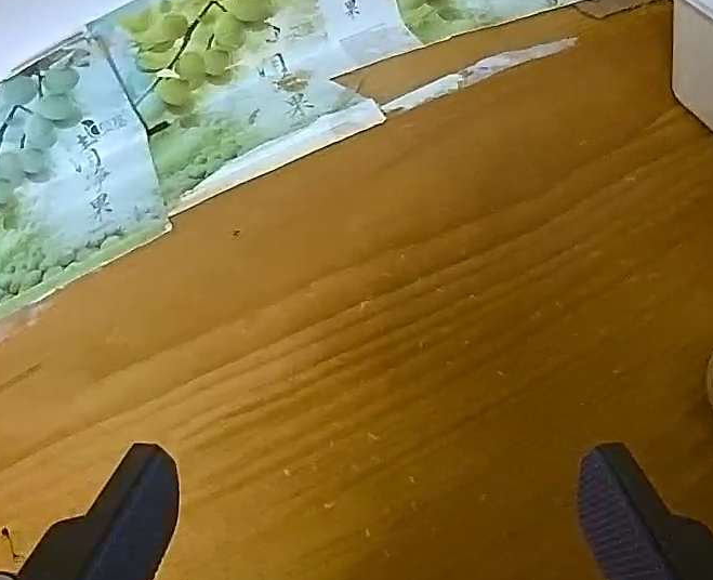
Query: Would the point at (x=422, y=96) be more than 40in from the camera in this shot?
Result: no
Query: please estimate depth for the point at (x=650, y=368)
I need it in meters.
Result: 0.286m
